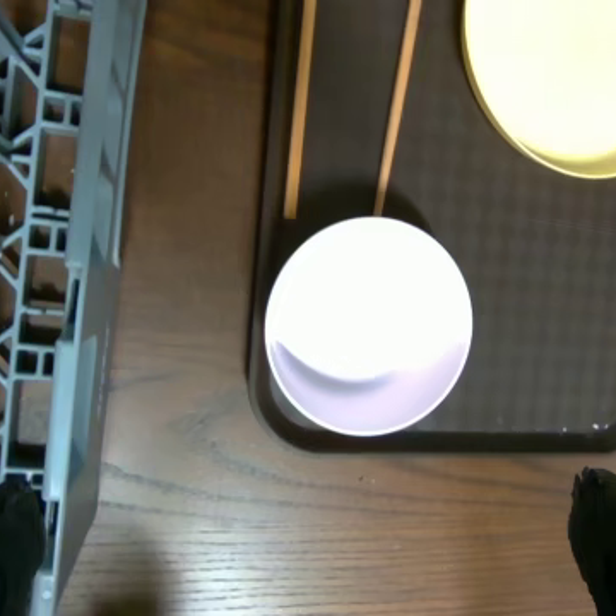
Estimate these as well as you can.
> Work out where to send the fingers, relative to themselves, to reach the thin wooden chopstick located at (408, 36). Use inches. Round it.
Right: 3 inches; up: 3 inches; forward: 12 inches.
> The round yellow plate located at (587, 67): offset from the fingertips, in the hand frame, in inches? Round it.
Right: 8 inches; up: 2 inches; forward: 13 inches.
> Robot self-check: advance 30 inches in gripper direction; still short of the black tray located at (563, 245)?
Nope.
> Which way is the black tray located at (563, 245) from the fingertips, left or right, and how far, in inches? Round it.
Right: 7 inches.
